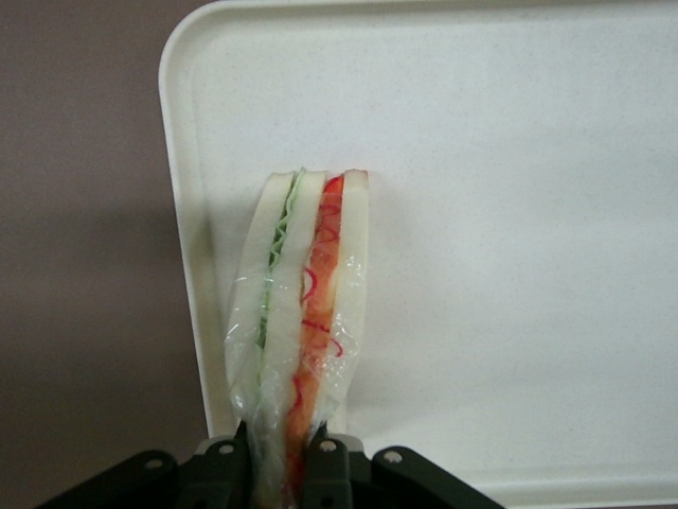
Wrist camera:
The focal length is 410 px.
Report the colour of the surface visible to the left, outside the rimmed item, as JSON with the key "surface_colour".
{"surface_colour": "brown"}
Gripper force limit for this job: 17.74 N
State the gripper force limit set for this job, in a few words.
17.74 N
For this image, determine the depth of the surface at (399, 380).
0.226 metres
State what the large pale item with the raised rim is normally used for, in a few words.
Holding or carrying items
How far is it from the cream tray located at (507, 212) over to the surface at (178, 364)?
0.192 metres
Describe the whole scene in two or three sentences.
A sandwich in clear plastic wrap is held between the dark jaws of a gripper at the bottom of the view. It has white bread with green and reddish-orange fillings. Behind it is a mostly empty cream tray with a rounded corner, on a plain brownish surface.
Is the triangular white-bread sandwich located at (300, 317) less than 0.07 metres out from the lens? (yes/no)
no
